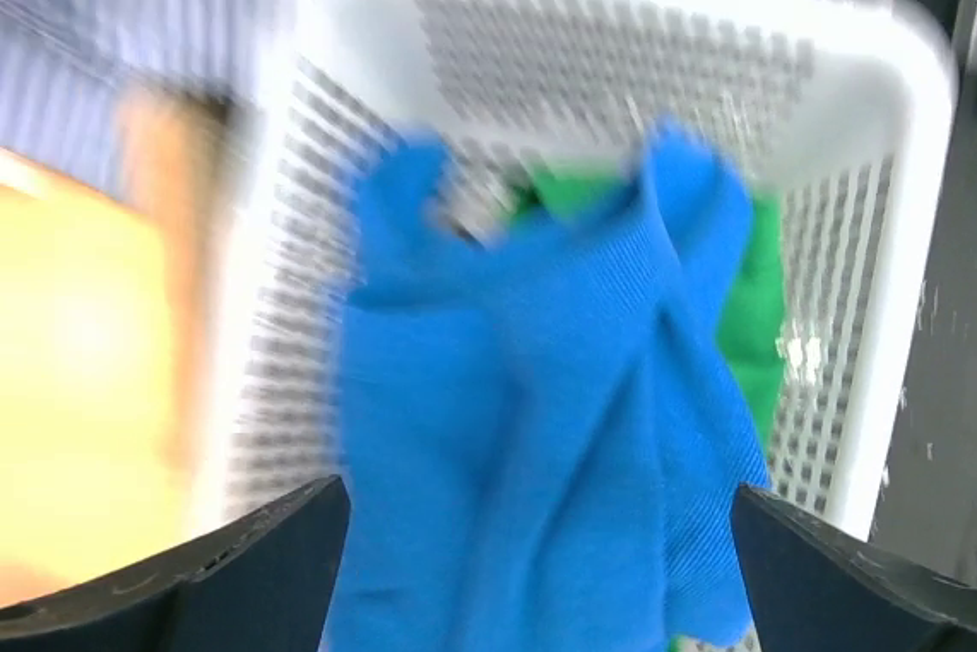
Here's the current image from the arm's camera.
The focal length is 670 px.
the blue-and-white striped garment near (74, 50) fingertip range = 34.3 centimetres
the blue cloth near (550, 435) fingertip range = 5.7 centimetres
